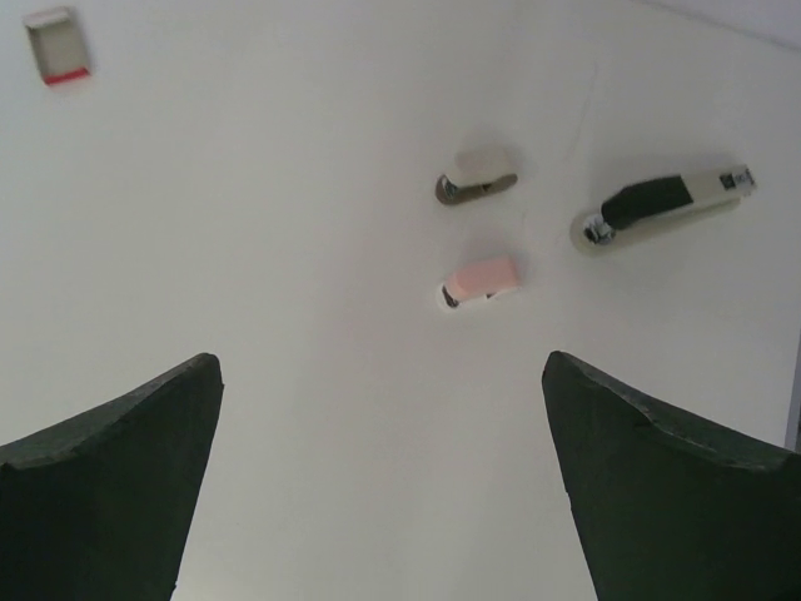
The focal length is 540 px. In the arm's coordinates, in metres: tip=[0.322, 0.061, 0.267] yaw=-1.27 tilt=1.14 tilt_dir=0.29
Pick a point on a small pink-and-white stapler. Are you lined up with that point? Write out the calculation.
Small pink-and-white stapler: at (487, 278)
Going straight down, the gripper lands at: (373, 410)
Offset right in the image ≈ 0.081 m
Offset up in the image ≈ 0.093 m
Image right, in the arm's axes = (cos(yaw), sin(yaw)) = (cos(-1.27), sin(-1.27)) = (0.296, -0.955)
Image up, in the arm's axes = (-sin(yaw), cos(yaw)) = (0.955, 0.296)
Move = offset right * image right + offset up * image up = 0.081 * (0.296, -0.955) + 0.093 * (0.955, 0.296) = (0.113, -0.050) m
Goal = tip + move = (0.322, 0.061) + (0.113, -0.050) = (0.435, 0.011) m
Length of the move = sqrt(0.113^2 + (-0.050)^2) = 0.124 m
Lined up (within 0.02 m)? 0.124 >= 0.02, so no
